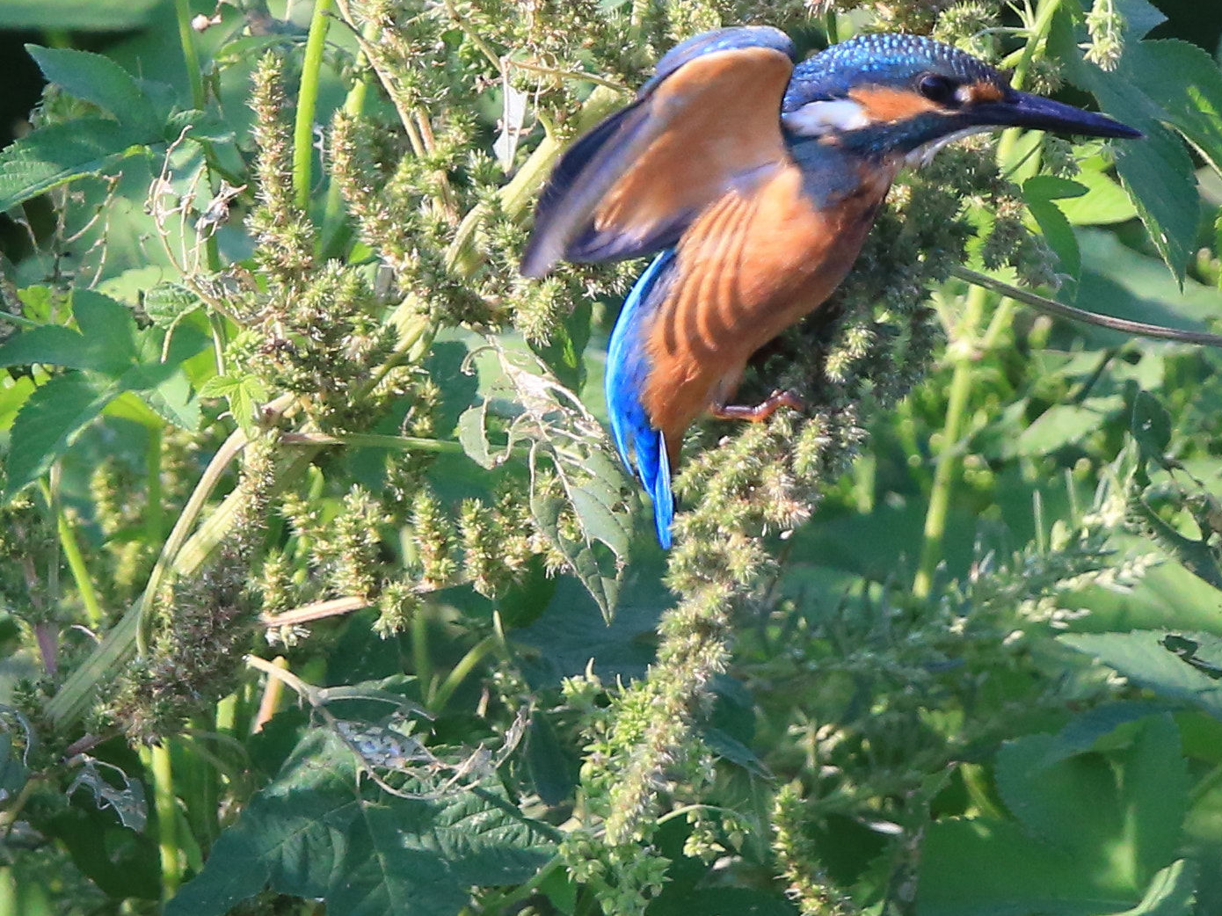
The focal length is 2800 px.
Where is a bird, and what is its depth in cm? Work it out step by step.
Location: (752, 207)
Opposite edges: (608, 347), (934, 39)
Size in the image = √((934 − 608)² + (347 − 39)²) = 448 px
True size ≈ 9.8 cm
Distance = focal length × true size / size in the image = 2800 × 9.8 / 448 = 61.3 cm
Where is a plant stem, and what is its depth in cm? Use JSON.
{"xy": [1202, 334], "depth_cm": 65.7}
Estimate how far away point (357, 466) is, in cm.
62.8
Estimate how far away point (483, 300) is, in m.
0.60
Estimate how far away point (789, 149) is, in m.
0.62
